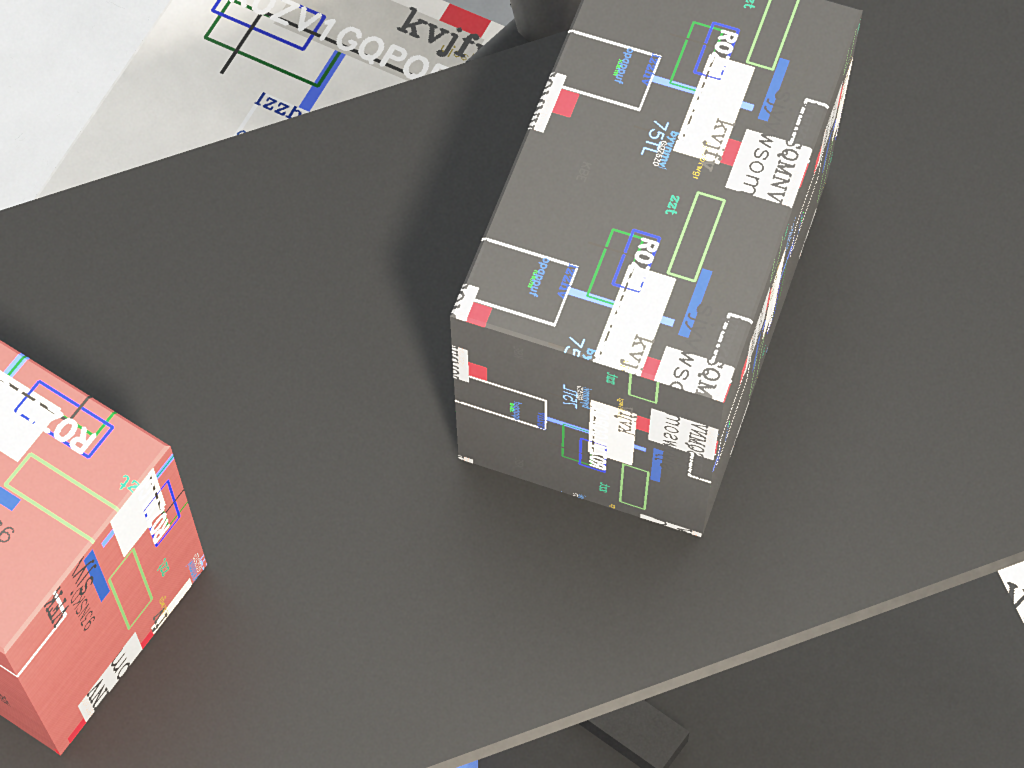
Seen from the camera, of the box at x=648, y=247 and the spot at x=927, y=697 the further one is the spot at x=927, y=697.
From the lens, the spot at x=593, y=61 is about 24 in away.
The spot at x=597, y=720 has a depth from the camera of 35 in.
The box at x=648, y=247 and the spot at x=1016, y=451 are 5 in apart.
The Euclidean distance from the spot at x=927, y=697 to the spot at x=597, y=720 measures 5 in.
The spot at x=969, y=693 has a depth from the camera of 36 in.
